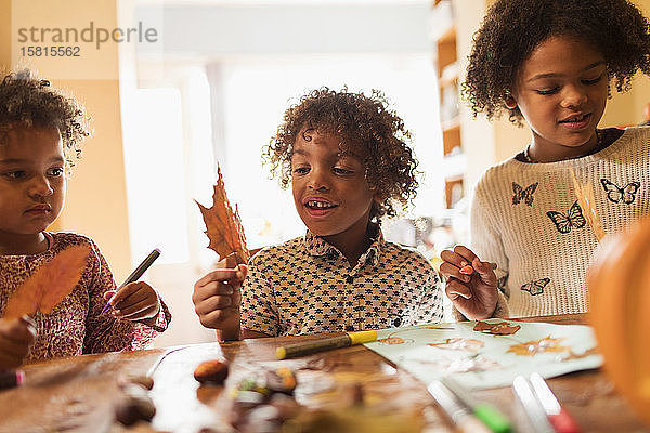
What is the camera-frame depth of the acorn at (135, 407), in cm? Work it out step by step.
Opposite edges: (132, 383), (132, 425)
True size across the view: about 3.4 cm
Size in pixels = 425 - 383 = 42 px
Focal length: about 600 px
Distance from the camera = focal length * true size / size in pixels = 600 * 3.4 / 42 = 48.6 cm
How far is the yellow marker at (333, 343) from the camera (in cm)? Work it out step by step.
Opposite edges: (276, 355), (378, 334)
True size across the view: about 12.4 cm
Size in pixels = sqrt((378 - 276)^2 + (355 - 334)^2) = 104 px
Distance from the camera = focal length * true size / size in pixels = 600 * 12.4 / 104 = 71.5 cm
